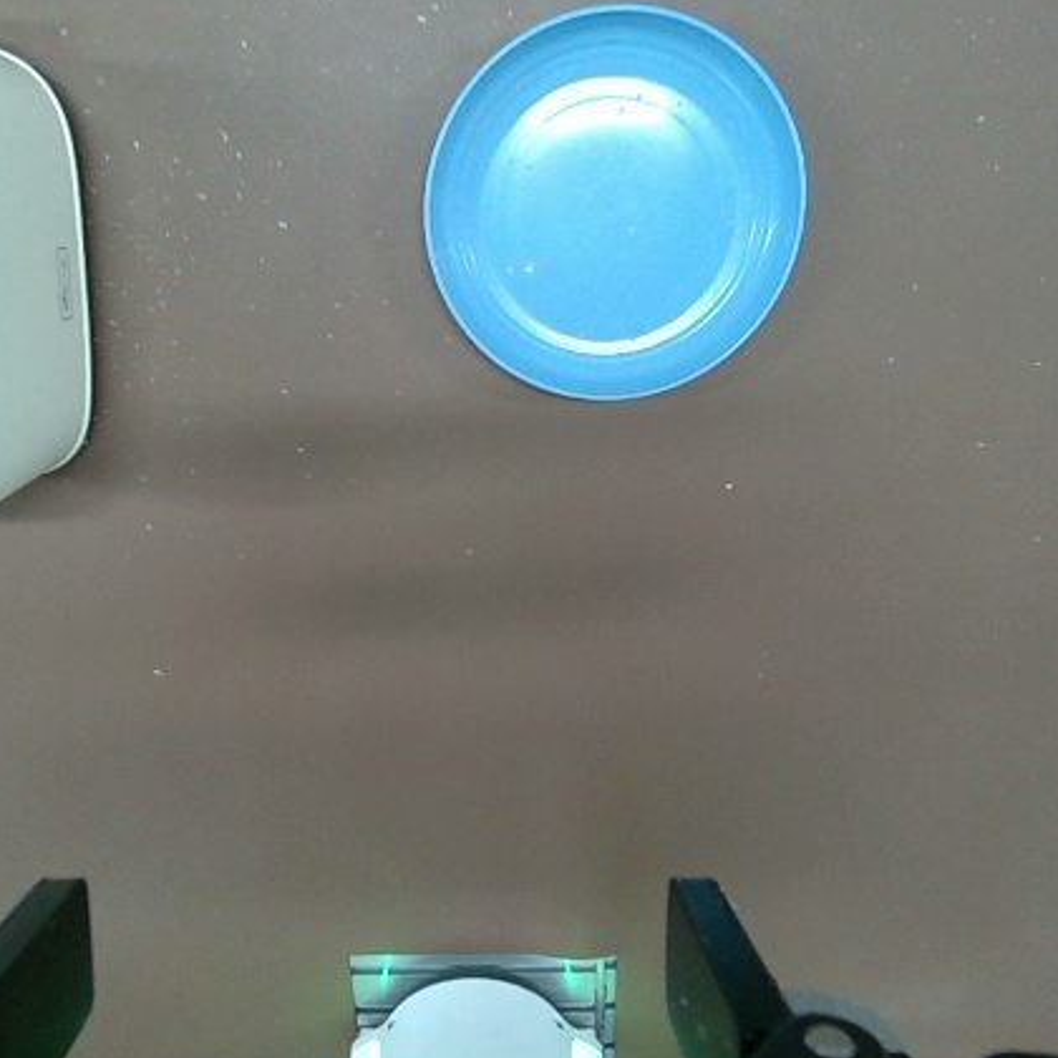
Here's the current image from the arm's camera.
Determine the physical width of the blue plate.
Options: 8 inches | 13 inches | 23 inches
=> 8 inches
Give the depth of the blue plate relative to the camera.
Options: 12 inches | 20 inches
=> 20 inches
